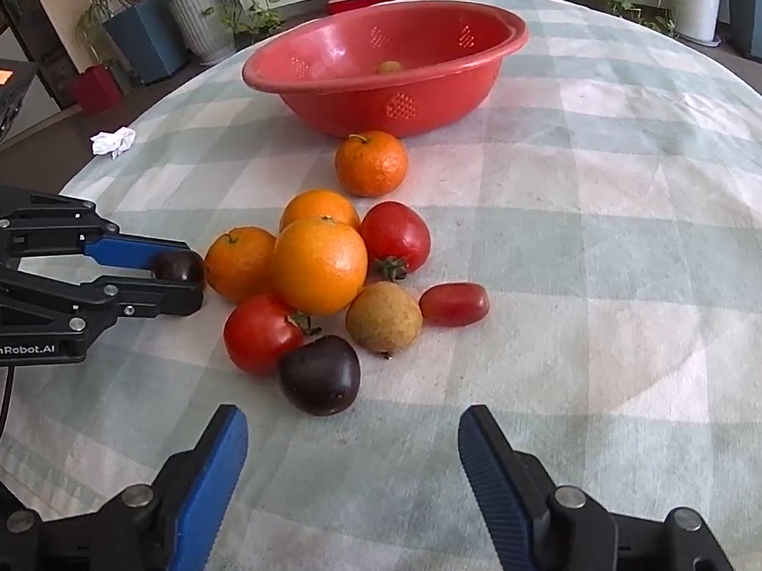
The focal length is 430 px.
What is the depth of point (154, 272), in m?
0.206
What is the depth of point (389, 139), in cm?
21.3
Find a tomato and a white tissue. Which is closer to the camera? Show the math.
Tomato: pixel (396, 236), depth ≈ 17.4 cm
White tissue: pixel (104, 144), depth ≈ 36.9 cm
Depths: 17.4 < 36.9
Closer to the camera: tomato
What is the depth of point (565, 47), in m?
0.308
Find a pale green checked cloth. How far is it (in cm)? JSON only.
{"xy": [677, 340], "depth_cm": 13.3}
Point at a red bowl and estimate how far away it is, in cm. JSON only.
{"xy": [451, 48], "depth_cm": 29.9}
